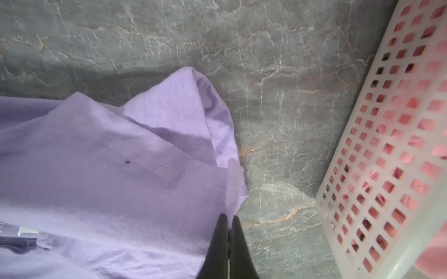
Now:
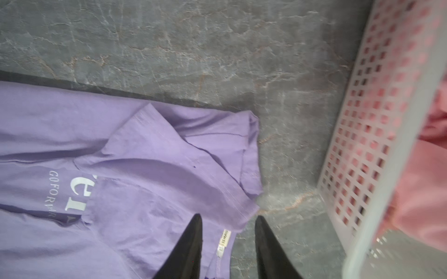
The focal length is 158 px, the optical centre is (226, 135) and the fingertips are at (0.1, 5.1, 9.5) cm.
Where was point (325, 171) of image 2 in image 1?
[326, 186]
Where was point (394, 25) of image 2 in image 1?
[441, 8]
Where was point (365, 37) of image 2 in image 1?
[392, 23]
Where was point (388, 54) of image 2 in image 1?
[428, 51]
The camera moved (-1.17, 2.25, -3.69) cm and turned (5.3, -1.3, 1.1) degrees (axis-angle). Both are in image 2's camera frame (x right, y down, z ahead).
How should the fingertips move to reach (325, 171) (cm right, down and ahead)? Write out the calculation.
In image 1: (326, 186)
Lens distortion: small
Corrected for the turn = (326, 186) rotated by (-5.3, 1.3, -1.1) degrees = (336, 202)
Shift in y = 202 − 171 = 31 px
Pixels from centre = 202 − 135 = 67 px
Depth = (focal length × move down − pixels from centre × move ahead) ÷ shift = (158 × 2.25 − 67 × (-3.69)) ÷ 31 = (355.5 − (-247.23)) ÷ 31 = 602.73 ÷ 31 = 19.4 cm
Right of the camera ≈ 12.1 cm
Down from the camera ≈ 4.2 cm
Offset = (right, down, depth) − fingertips = (12.1, 4.2, 19.4) − (0.1, 5.1, 9.5) = (12.0, -0.9, 9.9) cm
Between the fingers? no
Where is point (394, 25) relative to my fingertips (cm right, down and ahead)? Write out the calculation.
In image 1: (441, 8)
Lens distortion: small, but non-square pixels can throw off triangulation
Depth by eye ≈ 13.6 cm
Right of the camera ≈ 14.5 cm
Down from the camera ≈ -8.9 cm
Offset = (right, down, depth) − fingertips = (14.5, -8.9, 13.6) − (0.1, 5.1, 9.5) = (14.4, -14.0, 4.1) cm
Between the fingers? no
